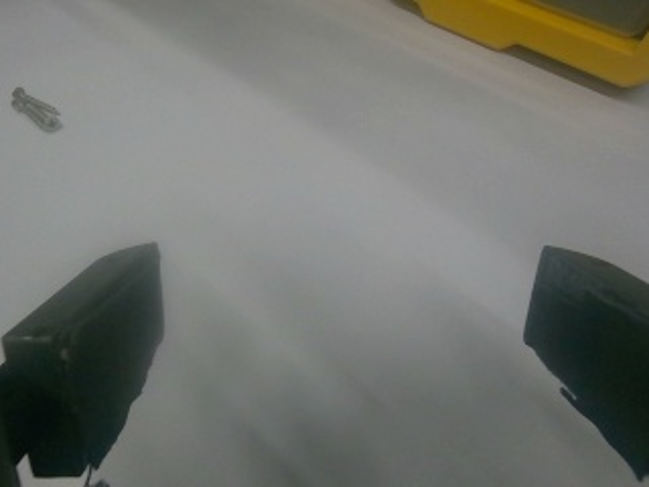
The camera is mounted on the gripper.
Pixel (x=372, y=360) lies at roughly 14 cm from the camera.
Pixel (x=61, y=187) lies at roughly 18 cm from the camera.
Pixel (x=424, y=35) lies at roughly 26 cm from the camera.
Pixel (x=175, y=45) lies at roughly 25 cm from the camera.
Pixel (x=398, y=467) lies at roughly 13 cm from the camera.
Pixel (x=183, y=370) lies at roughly 14 cm from the camera.
